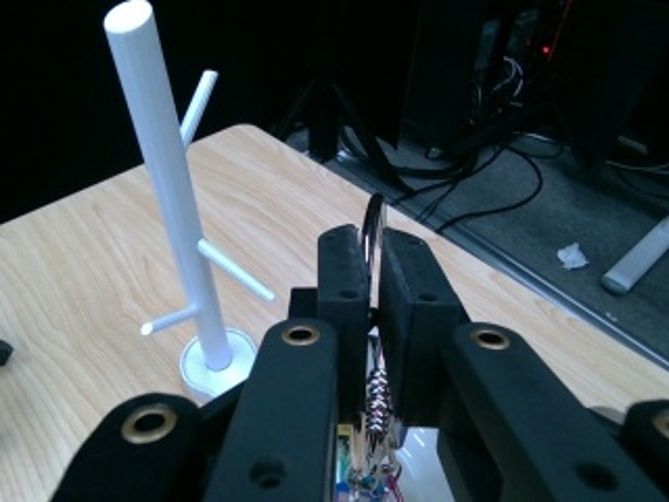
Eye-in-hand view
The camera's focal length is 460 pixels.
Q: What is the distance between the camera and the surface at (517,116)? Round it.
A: 68 inches
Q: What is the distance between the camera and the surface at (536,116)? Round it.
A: 71 inches
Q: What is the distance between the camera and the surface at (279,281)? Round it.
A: 17 inches
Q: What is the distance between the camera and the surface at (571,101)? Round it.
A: 63 inches
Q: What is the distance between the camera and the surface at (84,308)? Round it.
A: 16 inches
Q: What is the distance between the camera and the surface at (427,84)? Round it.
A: 59 inches
